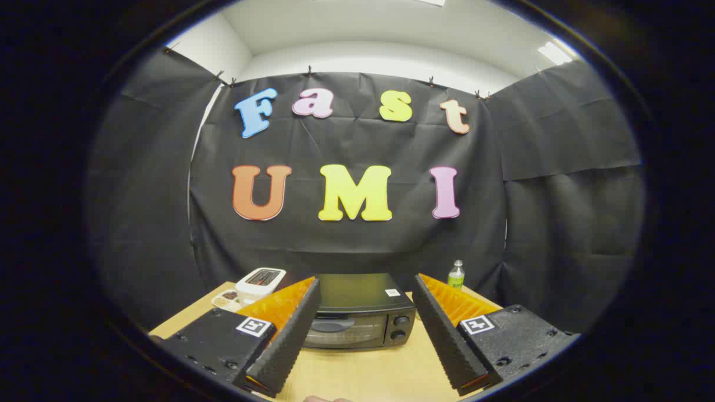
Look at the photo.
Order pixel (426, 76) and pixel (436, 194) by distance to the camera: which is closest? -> Pixel (436, 194).
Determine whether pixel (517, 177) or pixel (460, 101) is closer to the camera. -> Pixel (517, 177).
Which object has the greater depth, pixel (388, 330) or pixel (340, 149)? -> Pixel (340, 149).
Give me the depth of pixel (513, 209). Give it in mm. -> 890mm.
